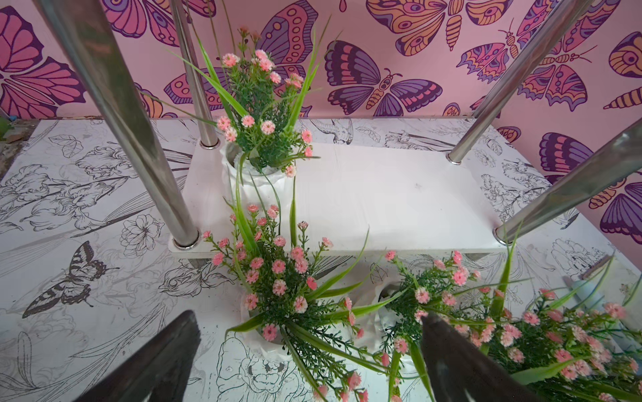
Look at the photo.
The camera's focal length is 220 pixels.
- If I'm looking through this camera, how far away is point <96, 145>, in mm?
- 405 mm.
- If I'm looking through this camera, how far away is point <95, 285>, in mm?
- 281 mm.
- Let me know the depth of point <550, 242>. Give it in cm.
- 45.4 cm.
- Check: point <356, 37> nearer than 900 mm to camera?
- Yep.
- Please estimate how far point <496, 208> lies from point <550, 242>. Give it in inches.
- 4.2 in.
